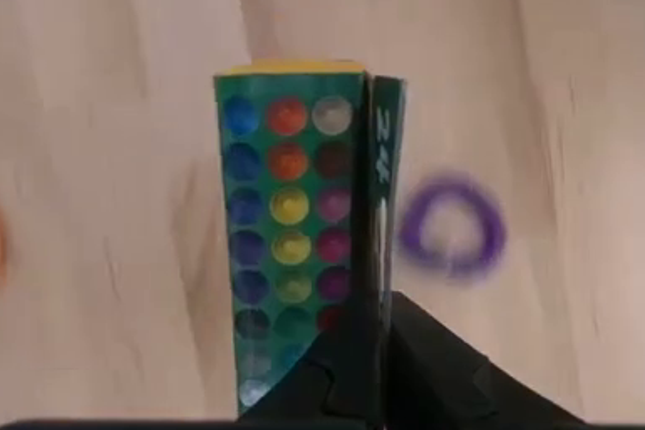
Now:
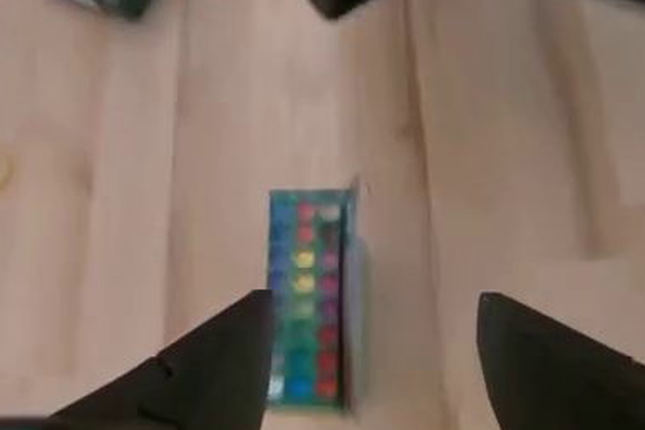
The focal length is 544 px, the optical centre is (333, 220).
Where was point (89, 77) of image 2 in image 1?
out of view
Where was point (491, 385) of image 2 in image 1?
on the gripper
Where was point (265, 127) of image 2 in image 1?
out of view
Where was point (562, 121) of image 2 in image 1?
out of view
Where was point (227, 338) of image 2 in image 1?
on the gripper
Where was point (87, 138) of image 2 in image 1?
out of view
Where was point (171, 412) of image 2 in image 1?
on the gripper
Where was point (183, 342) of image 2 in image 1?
on the gripper
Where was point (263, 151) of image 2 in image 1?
out of view
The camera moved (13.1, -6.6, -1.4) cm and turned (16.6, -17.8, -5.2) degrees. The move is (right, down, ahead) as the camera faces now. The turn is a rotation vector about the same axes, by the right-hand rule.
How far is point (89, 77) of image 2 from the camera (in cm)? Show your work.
In image 1: out of view, so can't triangulate
Depth ≈ 32.4 cm
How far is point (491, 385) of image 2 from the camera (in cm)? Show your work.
In image 1: it moves with the camera, so can't triangulate
Depth ≈ 9.7 cm
